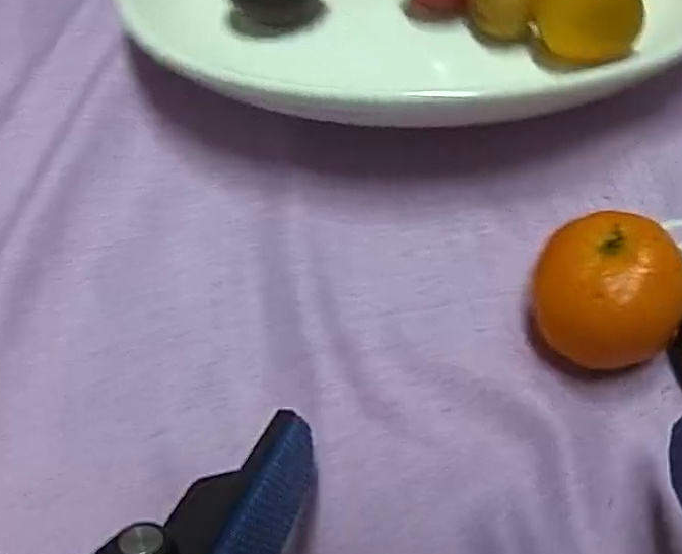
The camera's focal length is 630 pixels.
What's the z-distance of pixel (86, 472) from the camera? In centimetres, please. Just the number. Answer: 14.3
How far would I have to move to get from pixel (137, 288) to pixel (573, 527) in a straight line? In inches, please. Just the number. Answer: 5.1
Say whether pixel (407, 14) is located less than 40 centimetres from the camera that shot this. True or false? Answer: true
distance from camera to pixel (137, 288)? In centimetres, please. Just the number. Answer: 17.3
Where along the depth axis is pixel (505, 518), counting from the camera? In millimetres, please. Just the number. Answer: 124
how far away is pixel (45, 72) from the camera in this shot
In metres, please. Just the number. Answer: 0.240
